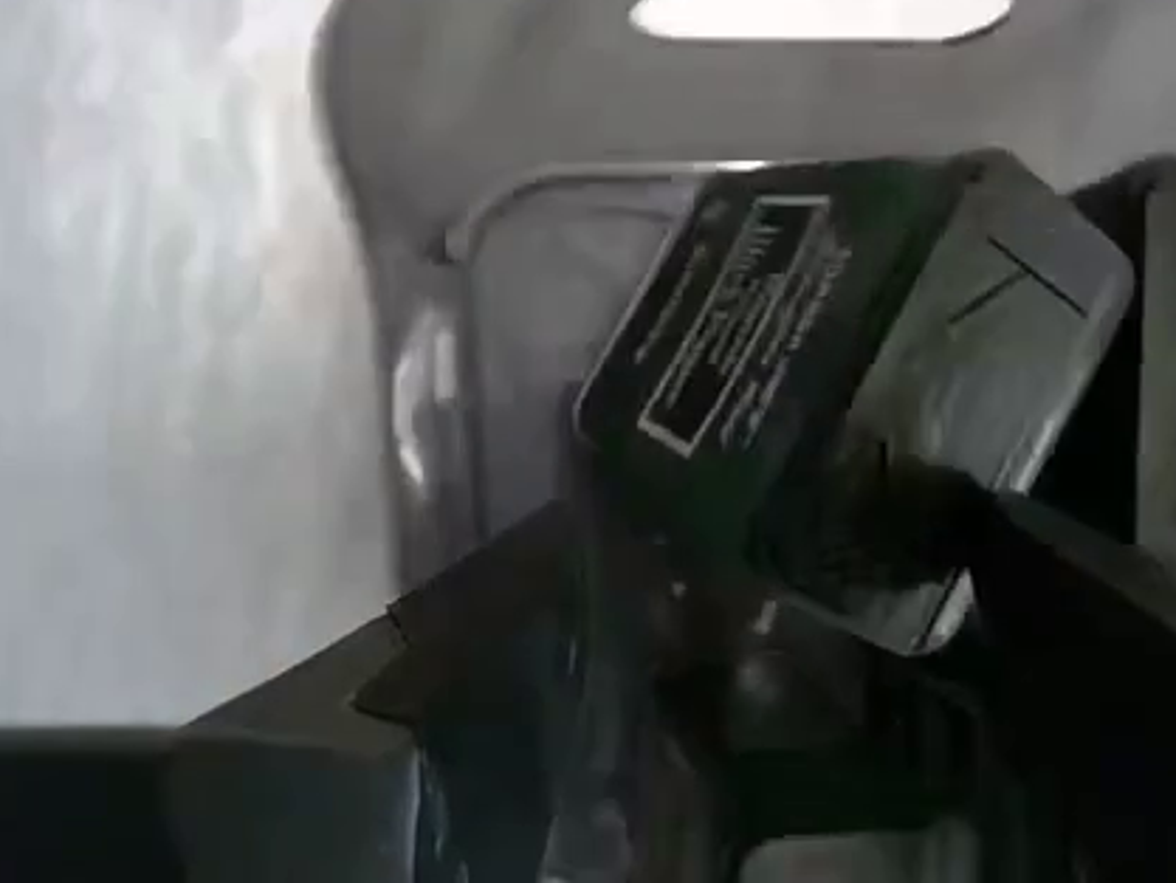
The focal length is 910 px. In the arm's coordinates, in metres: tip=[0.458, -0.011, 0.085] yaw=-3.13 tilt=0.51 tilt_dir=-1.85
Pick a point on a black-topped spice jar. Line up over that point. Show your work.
Black-topped spice jar: at (776, 345)
Spot straight below the gripper: (791, 535)
Offset right in the picture ≈ -0.003 m
Offset up in the picture ≈ 0.022 m
Picture right, in the arm's axes = (cos(yaw), sin(yaw)) = (cos(-3.13), sin(-3.13)) = (-1.000, -0.012)
Picture up, in the arm's axes = (-sin(yaw), cos(yaw)) = (0.012, -1.000)
Move = offset right × picture right + offset up × picture up = -0.003 × (-1.000, -0.012) + 0.022 × (0.012, -1.000) = (0.003, -0.022) m
Target = tip + move = (0.458, -0.011) + (0.003, -0.022) = (0.461, -0.033) m
Length of the move = √(0.003² + (-0.022)²) = 0.022 m
Already lined up (within 0.02 m)? 0.022 ≥ 0.02, so no
